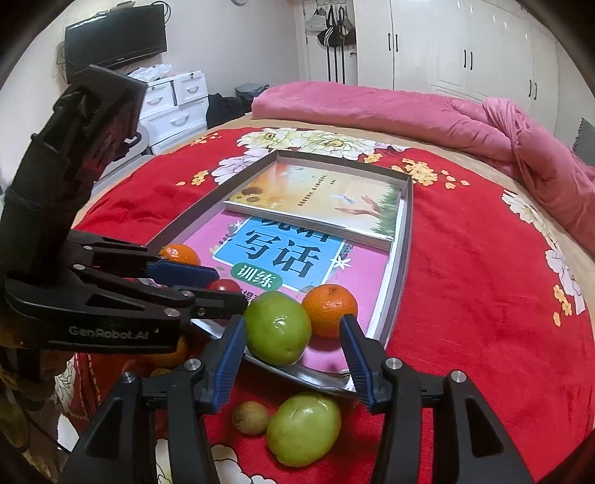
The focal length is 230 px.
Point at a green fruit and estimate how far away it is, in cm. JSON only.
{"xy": [277, 328], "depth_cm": 11.5}
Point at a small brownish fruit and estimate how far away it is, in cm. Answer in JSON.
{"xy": [250, 417], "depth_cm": 11.0}
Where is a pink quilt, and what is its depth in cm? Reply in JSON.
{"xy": [409, 108], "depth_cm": 50.6}
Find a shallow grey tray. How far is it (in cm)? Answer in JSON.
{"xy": [405, 238], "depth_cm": 19.6}
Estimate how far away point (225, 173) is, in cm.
34.5
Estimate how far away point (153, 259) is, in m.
0.141
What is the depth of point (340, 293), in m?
0.147
